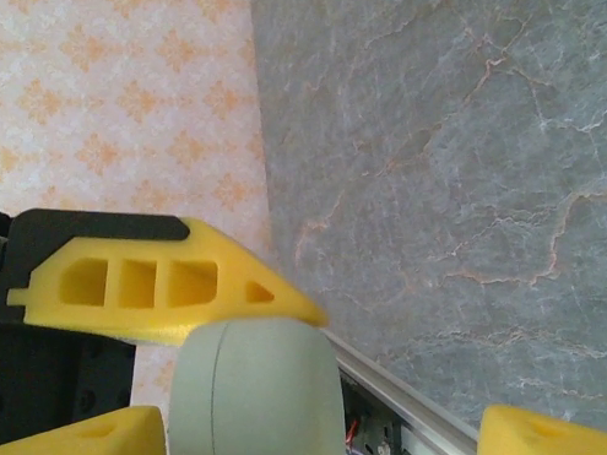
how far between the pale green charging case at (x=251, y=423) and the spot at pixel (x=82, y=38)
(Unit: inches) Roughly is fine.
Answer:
Around 28in.
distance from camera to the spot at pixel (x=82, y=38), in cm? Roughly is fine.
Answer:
That's 67cm.
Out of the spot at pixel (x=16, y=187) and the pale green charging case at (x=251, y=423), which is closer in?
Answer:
The closer one is the pale green charging case at (x=251, y=423).
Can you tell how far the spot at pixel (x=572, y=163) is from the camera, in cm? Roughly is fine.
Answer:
Somewhere near 23cm.
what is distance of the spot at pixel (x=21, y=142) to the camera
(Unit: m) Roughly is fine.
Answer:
It's 0.66m away.
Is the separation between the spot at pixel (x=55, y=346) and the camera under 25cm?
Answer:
yes
